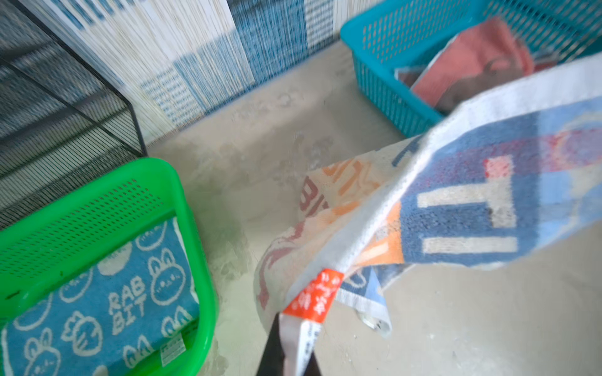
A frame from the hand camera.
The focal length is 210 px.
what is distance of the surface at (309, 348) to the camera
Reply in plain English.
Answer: About 0.067 m from the camera.
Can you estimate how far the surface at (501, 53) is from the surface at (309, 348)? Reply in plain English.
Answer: 0.461 m
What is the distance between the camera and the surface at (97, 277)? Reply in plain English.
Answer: Maybe 0.293 m.
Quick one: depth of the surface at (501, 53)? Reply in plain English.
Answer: Looks like 0.316 m.
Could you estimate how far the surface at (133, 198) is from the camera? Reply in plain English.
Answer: The depth is 0.324 m.
